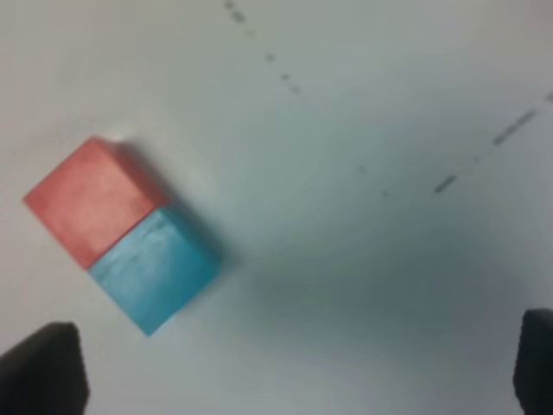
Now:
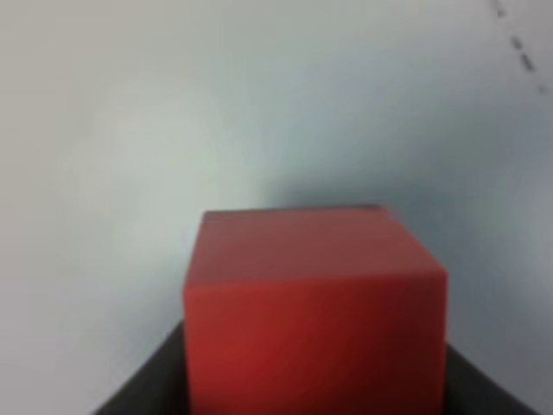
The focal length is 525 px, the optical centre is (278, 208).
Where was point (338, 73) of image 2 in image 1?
[96, 33]
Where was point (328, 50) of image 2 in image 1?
[86, 19]
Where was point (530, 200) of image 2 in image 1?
[246, 94]
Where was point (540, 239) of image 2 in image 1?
[259, 119]
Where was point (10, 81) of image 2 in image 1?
out of view
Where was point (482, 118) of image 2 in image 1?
[199, 46]
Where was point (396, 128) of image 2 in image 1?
[143, 62]
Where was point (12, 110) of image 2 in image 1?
out of view
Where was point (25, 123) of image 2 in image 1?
out of view
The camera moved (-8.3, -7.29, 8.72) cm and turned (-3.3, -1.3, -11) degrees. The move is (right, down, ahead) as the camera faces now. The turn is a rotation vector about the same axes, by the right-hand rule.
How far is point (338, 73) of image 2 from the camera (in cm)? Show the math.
Match in image 1: (96, 33)
Lens distortion: small
With the camera's turn undone = (96, 33) rotated by (3.3, 1.3, 11) degrees = (145, -31)
Parallax in x = 145 - 338 = -193 px
Pixels from centre = 145 - 278 = -133 px
Depth = (focal length · move right - pixels from centre · move ahead) / parallax = (525 · (-8.3) - (-133) · 8.72) / (-193) = (-4357.5 - (-1159.76)) / (-193) = -3197.74 / (-193) = 16.6 cm
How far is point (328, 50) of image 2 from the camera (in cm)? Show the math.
Match in image 1: (86, 19)
Lens distortion: small
With the camera's turn undone = (86, 19) rotated by (3.3, 1.3, 11) degrees = (138, -47)
Parallax in x = 138 - 328 = -190 px
Pixels from centre = 138 - 278 = -140 px
Depth = (focal length · move right - pixels from centre · move ahead) / parallax = (525 · (-8.3) - (-140) · 8.72) / (-190) = (-4357.5 - (-1220.8)) / (-190) = -3136.7 / (-190) = 16.5 cm
